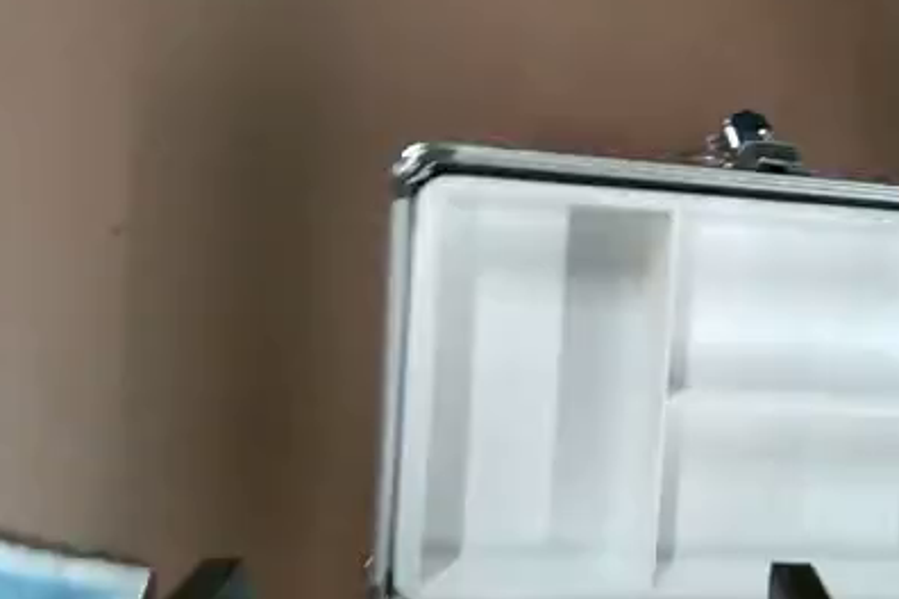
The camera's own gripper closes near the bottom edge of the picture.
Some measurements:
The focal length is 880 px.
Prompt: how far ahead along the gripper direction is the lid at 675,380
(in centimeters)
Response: Estimated 18 centimeters.

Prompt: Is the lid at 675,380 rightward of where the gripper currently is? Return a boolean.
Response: True

